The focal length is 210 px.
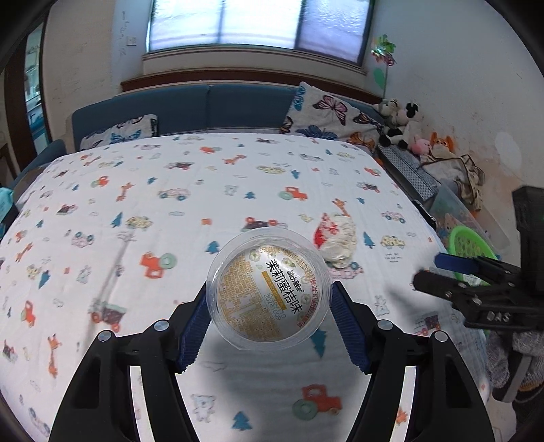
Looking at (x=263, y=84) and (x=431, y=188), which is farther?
(x=263, y=84)

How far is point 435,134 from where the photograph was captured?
33.19 inches

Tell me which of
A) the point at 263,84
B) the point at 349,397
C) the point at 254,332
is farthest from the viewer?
the point at 263,84

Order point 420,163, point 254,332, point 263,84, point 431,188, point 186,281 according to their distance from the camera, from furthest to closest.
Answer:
point 263,84, point 420,163, point 431,188, point 186,281, point 254,332

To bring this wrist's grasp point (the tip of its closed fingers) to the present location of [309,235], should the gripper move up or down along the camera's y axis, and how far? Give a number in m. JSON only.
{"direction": "up", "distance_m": 0.030}

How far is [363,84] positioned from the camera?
1.526 meters

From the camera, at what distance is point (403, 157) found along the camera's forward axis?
1.001 m

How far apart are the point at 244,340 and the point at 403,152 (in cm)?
132.5

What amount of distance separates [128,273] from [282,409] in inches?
8.21

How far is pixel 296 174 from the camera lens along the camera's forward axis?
370 mm

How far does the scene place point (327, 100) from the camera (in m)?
0.973

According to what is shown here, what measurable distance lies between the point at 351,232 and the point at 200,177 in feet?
0.817

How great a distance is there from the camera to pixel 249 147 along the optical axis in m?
0.430

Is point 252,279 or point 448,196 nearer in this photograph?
point 252,279

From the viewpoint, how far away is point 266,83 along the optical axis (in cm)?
106.9

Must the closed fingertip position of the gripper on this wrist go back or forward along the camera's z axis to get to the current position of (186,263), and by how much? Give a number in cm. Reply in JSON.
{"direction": "forward", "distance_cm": 8.5}

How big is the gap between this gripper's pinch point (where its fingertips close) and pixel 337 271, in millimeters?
130

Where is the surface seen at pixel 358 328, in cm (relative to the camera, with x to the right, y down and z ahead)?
(3.5, 3.9, 7.2)

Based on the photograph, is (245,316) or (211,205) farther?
(211,205)

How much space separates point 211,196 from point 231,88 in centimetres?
101.0

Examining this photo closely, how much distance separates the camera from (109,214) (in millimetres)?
250

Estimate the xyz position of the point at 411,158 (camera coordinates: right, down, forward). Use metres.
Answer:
(0.802, -0.415, 0.947)

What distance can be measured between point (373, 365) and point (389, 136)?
4.671 ft

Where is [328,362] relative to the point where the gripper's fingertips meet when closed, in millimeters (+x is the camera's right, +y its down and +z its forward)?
(53, 86, 30)

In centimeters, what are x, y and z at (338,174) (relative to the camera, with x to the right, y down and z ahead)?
(13.5, -11.5, 39.7)

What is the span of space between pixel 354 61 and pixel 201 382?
236.3cm

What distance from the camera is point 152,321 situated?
16.4 cm
